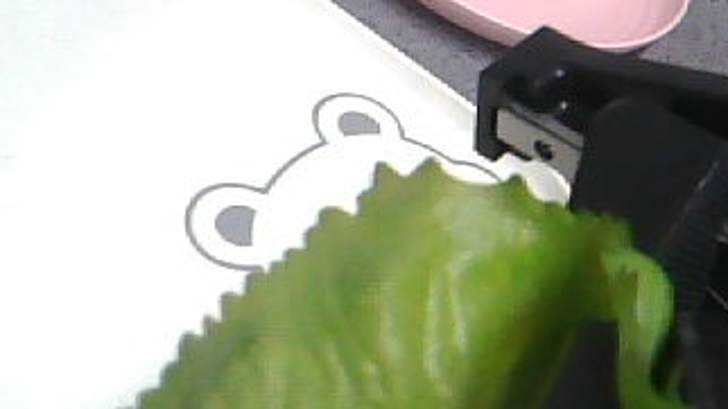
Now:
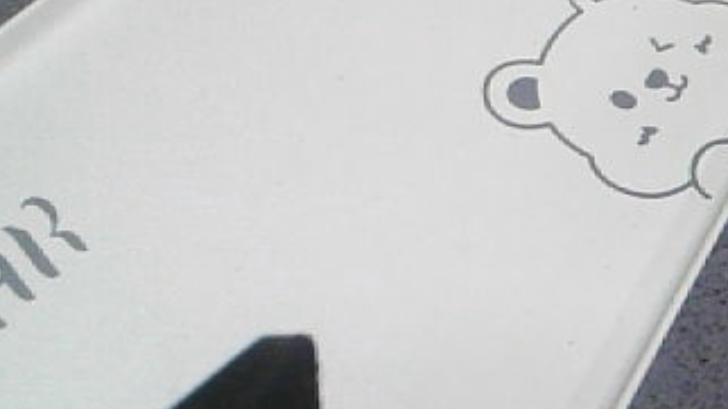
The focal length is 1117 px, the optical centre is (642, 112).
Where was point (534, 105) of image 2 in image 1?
[244, 241]
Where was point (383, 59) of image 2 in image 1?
[71, 147]
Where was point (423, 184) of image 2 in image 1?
[84, 313]
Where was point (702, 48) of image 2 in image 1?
hidden
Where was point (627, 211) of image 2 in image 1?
hidden
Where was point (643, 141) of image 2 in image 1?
hidden
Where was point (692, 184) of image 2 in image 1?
hidden
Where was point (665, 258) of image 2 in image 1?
out of view
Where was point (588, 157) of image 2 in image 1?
hidden
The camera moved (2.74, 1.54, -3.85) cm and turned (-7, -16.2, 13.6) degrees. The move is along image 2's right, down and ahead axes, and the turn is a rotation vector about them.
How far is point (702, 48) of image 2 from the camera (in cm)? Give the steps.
Same point in image 1: hidden, so can't triangulate
Estimated depth ≈ 46.3 cm
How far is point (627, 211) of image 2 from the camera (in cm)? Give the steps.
Same point in image 1: hidden, so can't triangulate
Estimated depth ≈ 40.4 cm
